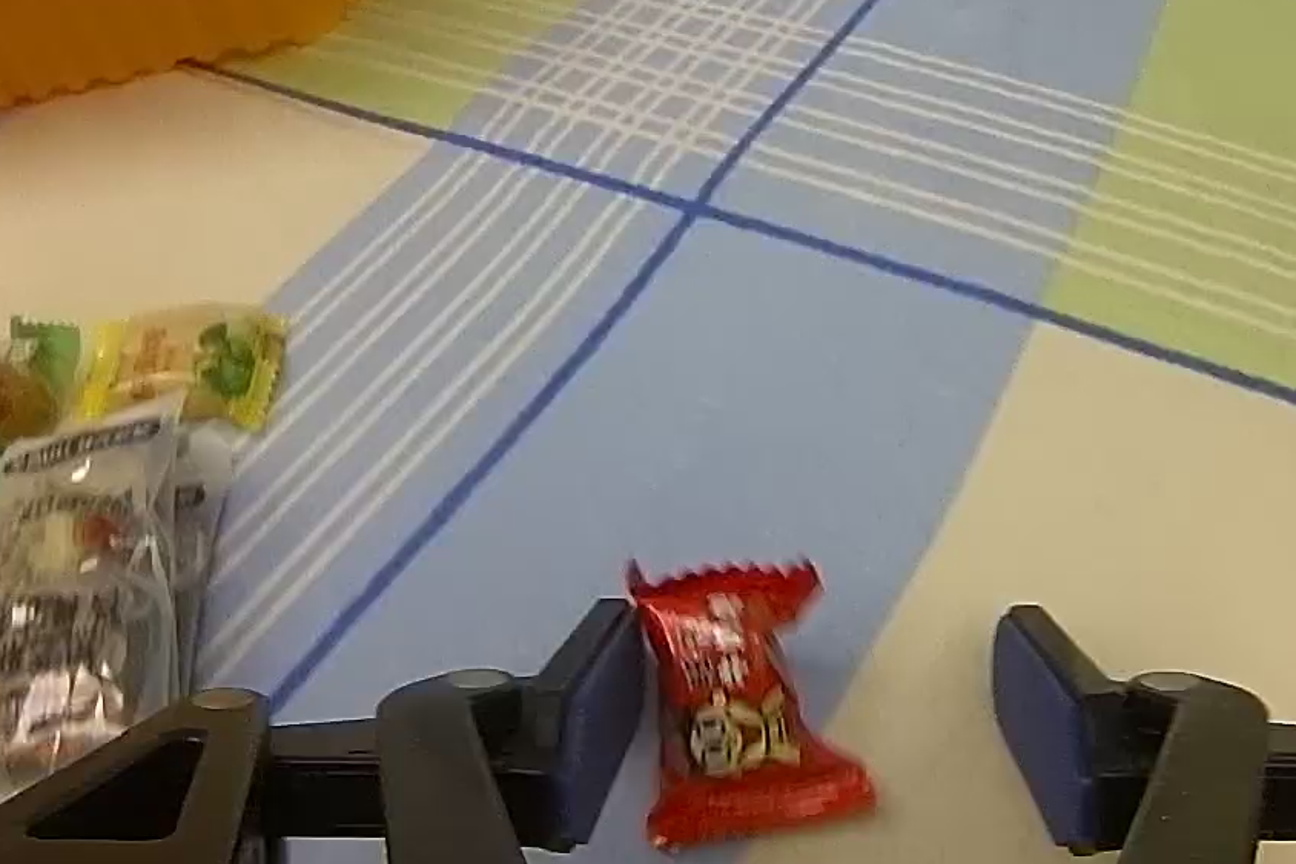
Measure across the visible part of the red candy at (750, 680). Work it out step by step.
Real size ≈ 3.8 cm
Opposite edges: (741, 565), (764, 834)
Size in the image = sqrt((764 - 741)^2 + (834 - 565)^2) = 270 px
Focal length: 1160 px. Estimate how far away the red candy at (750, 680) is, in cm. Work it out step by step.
Distance = focal length * real size / size in the image = 1160 * 3.8 / 270 = 16.3 cm
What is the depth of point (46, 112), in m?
0.280
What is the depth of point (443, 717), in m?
0.087
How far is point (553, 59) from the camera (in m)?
0.286
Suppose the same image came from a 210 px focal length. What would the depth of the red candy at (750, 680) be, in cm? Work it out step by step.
Distance = focal length * real size / size in the image = 210 * 3.8 / 270 = 3.0 cm
